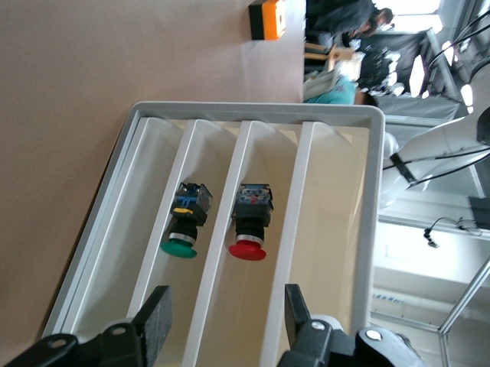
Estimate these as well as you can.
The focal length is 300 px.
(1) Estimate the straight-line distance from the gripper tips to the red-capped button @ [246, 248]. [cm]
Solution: approx 12.3 centimeters
